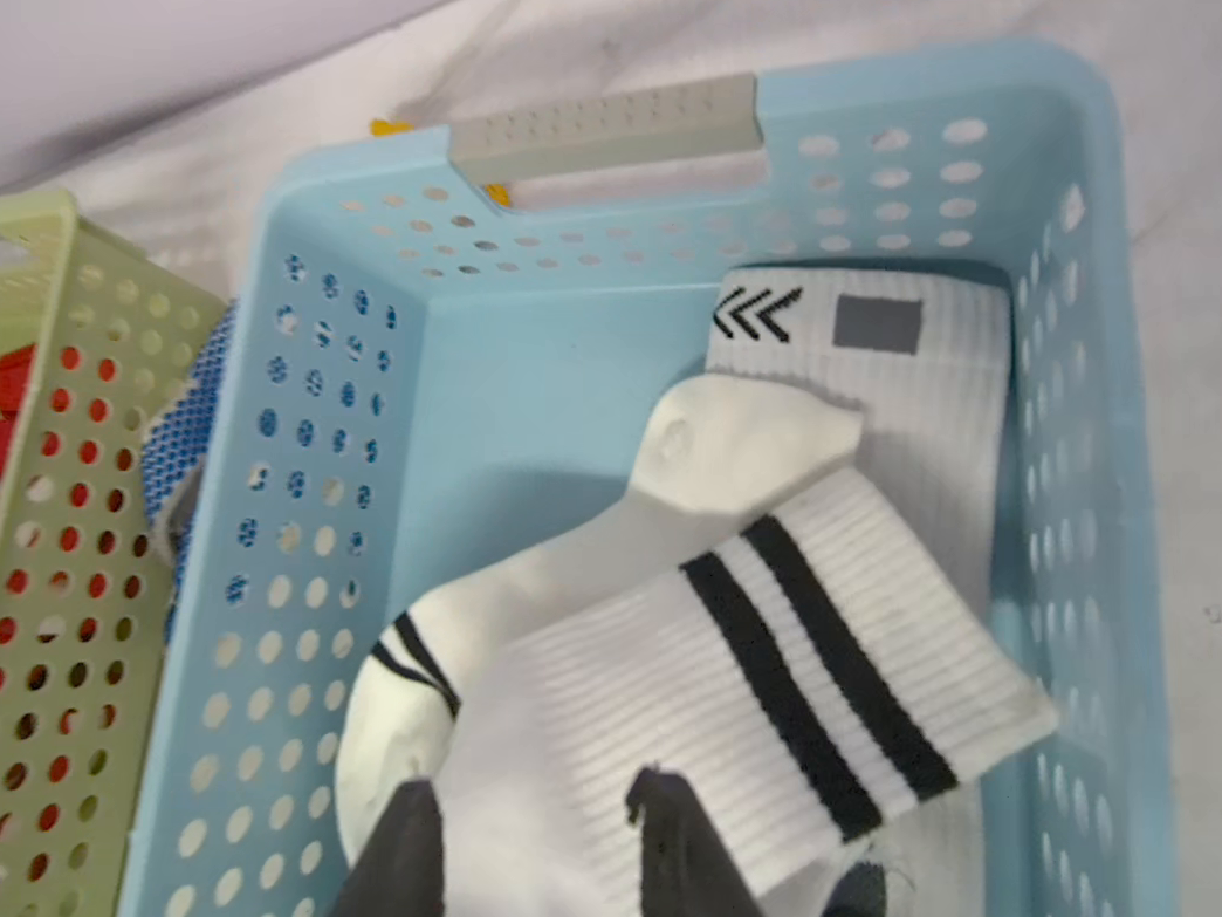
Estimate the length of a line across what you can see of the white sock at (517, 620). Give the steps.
Real size ≈ 17.1 cm
Opposite edges: (336, 766), (803, 391)
Size in the image = sqrt((803 - 336)^2 + (766 - 391)^2) = 599 px
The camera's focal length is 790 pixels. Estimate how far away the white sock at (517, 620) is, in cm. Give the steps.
Depth = focal length * real size / size in the image = 790 * 17.1 / 599 = 22.6 cm
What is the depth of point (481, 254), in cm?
25.7
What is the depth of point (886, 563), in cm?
18.9
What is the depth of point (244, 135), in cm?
38.5
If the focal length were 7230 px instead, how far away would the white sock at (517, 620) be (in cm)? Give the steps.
Depth = focal length * real size / size in the image = 7230 * 17.1 / 599 = 206.4 cm
